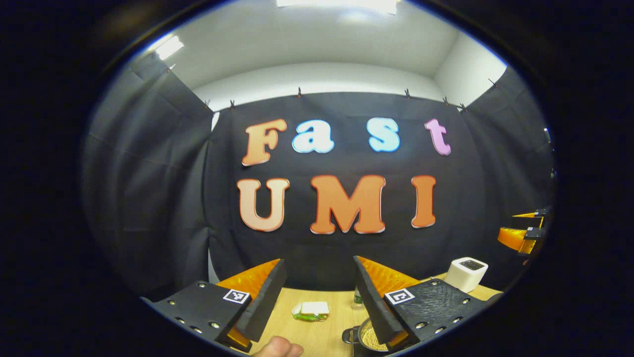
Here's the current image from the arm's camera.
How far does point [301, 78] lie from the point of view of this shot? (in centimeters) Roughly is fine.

95 centimetres

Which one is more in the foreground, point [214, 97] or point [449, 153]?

point [449, 153]

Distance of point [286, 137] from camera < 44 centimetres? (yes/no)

no

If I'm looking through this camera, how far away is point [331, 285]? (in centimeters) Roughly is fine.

62 centimetres

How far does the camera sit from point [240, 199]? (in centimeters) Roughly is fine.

76 centimetres

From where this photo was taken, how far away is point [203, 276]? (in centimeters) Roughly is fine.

53 centimetres

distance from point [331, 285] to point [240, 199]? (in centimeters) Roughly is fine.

69 centimetres

